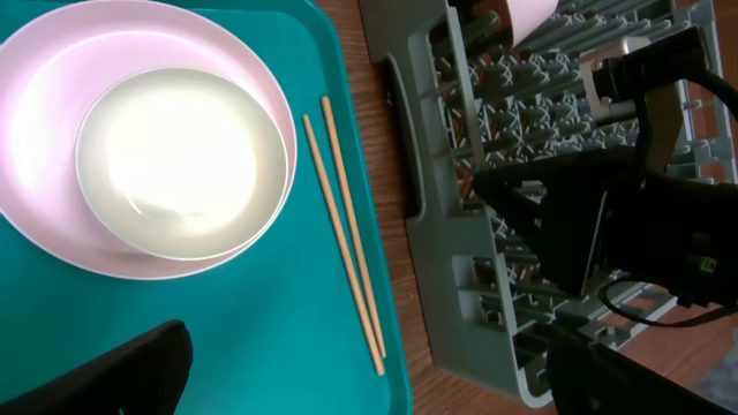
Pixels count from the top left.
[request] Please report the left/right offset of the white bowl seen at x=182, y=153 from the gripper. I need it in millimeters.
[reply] 133 millimeters left, more or less.
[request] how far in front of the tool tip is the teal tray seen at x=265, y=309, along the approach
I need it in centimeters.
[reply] 15.8 centimeters in the pointing direction.
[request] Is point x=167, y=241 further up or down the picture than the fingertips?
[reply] In the picture, point x=167, y=241 appears further up.
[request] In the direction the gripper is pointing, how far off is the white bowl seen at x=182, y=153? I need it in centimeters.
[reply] Around 18.5 centimeters forward.
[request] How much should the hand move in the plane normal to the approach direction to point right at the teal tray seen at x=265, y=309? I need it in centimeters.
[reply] Move the gripper 8.1 centimeters left and 12.8 centimeters down.
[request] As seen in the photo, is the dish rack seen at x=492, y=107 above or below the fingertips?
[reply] In the photo, the dish rack seen at x=492, y=107 is above the fingertips.
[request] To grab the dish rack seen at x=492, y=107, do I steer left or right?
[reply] For the dish rack seen at x=492, y=107, it's right.
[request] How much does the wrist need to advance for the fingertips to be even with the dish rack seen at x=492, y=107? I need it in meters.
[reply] Something like 0.353 meters.
